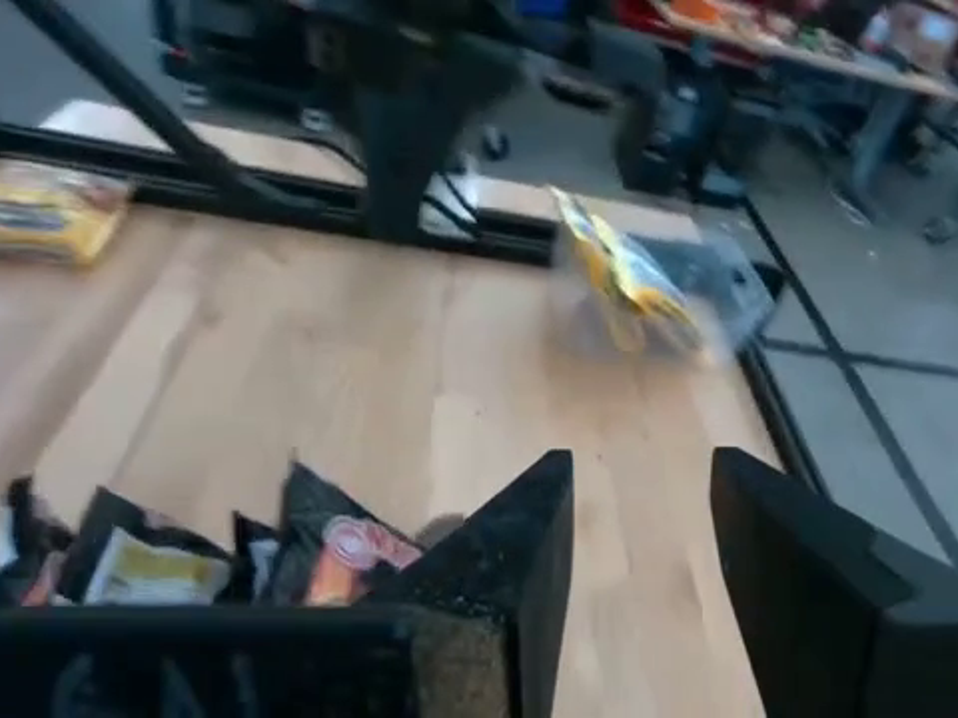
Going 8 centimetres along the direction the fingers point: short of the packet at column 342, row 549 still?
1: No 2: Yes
2: Yes
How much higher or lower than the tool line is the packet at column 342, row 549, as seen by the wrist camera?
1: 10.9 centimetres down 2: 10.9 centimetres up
1: 10.9 centimetres down
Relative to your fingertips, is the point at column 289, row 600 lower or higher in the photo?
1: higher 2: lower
2: lower
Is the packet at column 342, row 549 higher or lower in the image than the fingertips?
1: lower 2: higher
1: lower
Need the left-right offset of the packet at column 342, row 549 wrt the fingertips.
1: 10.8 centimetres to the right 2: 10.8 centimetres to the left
2: 10.8 centimetres to the left
